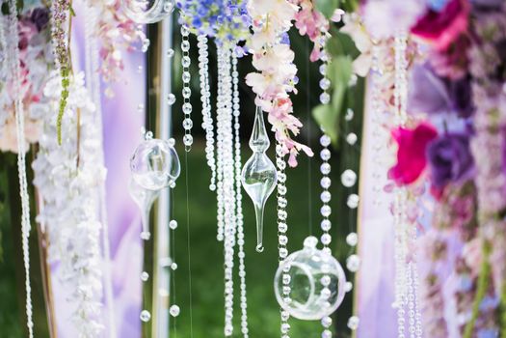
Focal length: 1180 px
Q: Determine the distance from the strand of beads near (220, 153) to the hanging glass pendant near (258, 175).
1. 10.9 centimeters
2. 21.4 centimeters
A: 1
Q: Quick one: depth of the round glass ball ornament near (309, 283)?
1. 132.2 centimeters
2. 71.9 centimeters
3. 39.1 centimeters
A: 1
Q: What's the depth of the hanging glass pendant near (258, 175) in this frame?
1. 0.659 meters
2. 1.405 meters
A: 2
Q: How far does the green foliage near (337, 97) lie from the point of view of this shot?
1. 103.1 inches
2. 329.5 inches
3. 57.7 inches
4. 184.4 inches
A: 3
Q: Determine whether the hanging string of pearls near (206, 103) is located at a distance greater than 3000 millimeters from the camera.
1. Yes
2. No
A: 2
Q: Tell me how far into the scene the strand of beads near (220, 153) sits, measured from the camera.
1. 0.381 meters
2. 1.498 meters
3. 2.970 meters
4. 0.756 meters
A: 2
